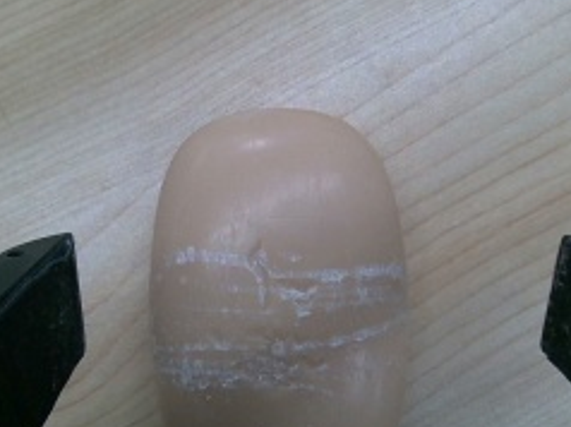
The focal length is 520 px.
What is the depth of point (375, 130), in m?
0.134
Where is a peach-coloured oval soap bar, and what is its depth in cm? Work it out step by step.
Pixel: (279, 298)
Edge pixels: (152, 315), (404, 308)
Apparent span = √((404 - 152)² + (315 - 308)²) = 252 px
Actual span ≈ 5.5 cm
Depth = focal length × actual span / apparent span = 520 × 5.5 / 252 = 11.3 cm
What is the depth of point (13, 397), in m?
0.075
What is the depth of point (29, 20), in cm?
13.7
